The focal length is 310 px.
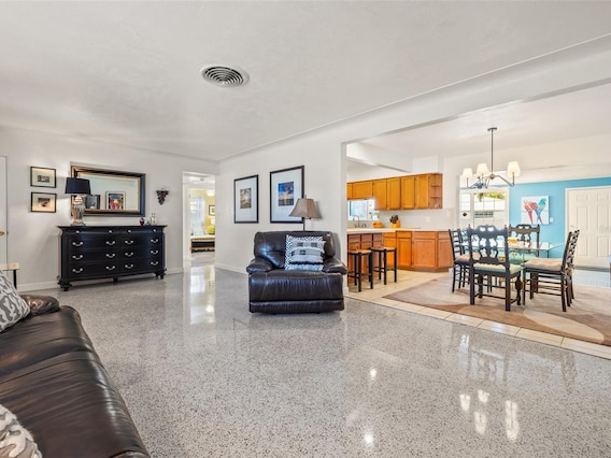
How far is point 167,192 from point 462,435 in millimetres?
5966

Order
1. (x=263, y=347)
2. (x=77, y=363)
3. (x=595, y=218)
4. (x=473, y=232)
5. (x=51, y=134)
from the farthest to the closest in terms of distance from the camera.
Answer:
(x=595, y=218) > (x=51, y=134) > (x=473, y=232) > (x=263, y=347) > (x=77, y=363)

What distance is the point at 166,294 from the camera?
174 inches

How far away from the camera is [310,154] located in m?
5.01

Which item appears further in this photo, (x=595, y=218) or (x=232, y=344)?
(x=595, y=218)

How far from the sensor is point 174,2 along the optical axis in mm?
1989

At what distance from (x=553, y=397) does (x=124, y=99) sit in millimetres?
4594

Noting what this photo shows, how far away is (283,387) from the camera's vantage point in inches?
77.9

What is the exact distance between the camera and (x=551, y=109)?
13.4ft

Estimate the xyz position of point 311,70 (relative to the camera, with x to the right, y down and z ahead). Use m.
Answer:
(0.05, -1.48, 2.90)

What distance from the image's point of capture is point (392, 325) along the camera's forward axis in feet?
10.5

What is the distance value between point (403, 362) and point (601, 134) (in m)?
5.51

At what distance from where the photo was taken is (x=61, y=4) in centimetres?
197

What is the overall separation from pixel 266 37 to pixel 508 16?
1718 mm

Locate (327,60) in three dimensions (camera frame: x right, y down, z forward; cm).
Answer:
(19, -148, 274)

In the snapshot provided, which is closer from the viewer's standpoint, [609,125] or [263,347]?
[263,347]

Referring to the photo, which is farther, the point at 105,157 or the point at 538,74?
the point at 105,157

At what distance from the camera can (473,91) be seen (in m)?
3.29

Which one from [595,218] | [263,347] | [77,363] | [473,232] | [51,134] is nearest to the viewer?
[77,363]

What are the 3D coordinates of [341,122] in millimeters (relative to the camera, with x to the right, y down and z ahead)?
(495, -1491, 4344)

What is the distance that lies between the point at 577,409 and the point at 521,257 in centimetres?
348

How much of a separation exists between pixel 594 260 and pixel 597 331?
18.1 feet

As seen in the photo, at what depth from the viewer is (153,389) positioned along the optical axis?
1.92 meters
